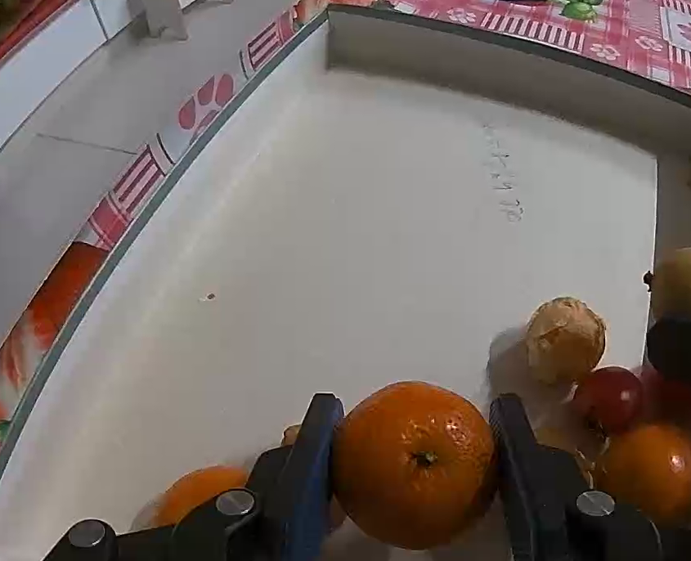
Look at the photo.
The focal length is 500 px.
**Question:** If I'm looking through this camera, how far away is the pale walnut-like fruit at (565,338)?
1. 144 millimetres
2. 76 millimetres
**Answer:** 1

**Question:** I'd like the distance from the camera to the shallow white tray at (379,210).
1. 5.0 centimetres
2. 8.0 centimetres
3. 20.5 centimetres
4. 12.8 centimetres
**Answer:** 3

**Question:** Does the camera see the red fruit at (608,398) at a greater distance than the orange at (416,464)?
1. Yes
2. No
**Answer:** 1

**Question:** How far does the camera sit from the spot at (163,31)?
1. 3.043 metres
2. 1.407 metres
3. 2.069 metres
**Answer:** 2

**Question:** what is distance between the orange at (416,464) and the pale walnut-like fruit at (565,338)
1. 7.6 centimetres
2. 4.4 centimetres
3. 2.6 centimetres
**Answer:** 1

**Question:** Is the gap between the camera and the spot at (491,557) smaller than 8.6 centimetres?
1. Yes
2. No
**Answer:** 2

